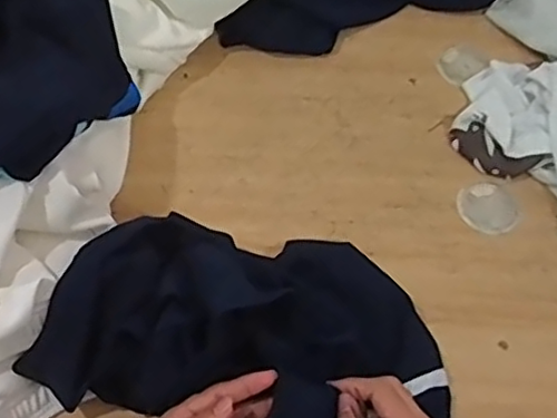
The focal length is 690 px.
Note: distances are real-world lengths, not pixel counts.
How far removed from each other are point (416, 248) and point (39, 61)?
43.4 cm

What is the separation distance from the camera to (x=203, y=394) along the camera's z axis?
0.602 meters

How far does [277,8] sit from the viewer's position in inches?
34.00

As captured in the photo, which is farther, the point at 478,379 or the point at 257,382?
the point at 478,379

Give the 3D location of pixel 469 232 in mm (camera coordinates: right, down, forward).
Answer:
(207, 27, 791)

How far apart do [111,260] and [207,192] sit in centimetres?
19.3

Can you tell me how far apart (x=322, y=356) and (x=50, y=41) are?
381 millimetres

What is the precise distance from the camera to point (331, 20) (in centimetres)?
88.8

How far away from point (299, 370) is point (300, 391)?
2.2cm

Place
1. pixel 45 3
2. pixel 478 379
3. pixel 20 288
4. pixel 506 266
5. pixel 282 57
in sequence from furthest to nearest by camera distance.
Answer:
pixel 282 57, pixel 506 266, pixel 478 379, pixel 45 3, pixel 20 288

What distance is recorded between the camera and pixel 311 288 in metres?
0.675

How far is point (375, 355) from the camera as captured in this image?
0.661 metres

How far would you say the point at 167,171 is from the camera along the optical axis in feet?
2.528

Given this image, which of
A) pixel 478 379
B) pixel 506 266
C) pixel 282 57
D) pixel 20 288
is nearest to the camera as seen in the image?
pixel 20 288

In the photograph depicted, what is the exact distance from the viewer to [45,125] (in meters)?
0.594

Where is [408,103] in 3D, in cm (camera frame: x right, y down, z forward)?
(15.3, -12.6, 86.6)

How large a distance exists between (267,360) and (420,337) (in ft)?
0.563

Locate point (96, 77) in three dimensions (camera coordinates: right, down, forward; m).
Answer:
(-0.178, -0.128, 0.663)

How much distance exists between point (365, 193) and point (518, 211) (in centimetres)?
16.8

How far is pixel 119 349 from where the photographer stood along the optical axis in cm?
58.2

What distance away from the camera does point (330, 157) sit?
2.648 ft

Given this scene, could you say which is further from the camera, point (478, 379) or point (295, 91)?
point (295, 91)
